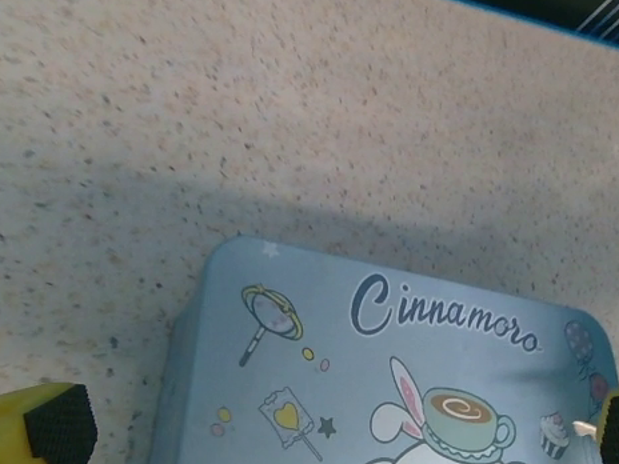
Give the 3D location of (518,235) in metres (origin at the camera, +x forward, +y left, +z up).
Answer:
(0.332, -0.136, -0.002)

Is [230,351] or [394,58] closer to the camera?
[230,351]

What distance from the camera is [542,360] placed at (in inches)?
7.66

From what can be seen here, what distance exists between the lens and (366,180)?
0.300 metres

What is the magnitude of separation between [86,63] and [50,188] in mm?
73

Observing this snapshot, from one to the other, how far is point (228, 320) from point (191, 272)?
87 mm

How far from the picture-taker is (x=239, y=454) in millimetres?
140

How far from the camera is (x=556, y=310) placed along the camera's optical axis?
20.9 cm

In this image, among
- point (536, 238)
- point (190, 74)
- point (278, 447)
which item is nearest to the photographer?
point (278, 447)

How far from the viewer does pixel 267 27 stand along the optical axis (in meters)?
0.322

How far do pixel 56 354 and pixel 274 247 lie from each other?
0.099 metres

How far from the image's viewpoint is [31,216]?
0.220 m

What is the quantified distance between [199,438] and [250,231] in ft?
0.428

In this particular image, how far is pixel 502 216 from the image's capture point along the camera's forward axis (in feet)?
1.092

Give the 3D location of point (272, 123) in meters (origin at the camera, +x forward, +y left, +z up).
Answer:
(0.291, 0.020, 0.061)

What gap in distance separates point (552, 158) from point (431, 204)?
0.450ft

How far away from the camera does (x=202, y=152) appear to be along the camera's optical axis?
0.265m

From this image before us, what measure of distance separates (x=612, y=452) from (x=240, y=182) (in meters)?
0.209

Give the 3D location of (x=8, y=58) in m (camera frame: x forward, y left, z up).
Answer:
(0.246, 0.141, 0.081)

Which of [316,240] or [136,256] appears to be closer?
[136,256]

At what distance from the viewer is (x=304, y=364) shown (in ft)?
0.516

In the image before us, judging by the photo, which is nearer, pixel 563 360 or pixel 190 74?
pixel 563 360

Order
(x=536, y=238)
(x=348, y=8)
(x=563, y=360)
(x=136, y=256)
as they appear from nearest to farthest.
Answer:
(x=563, y=360), (x=136, y=256), (x=536, y=238), (x=348, y=8)
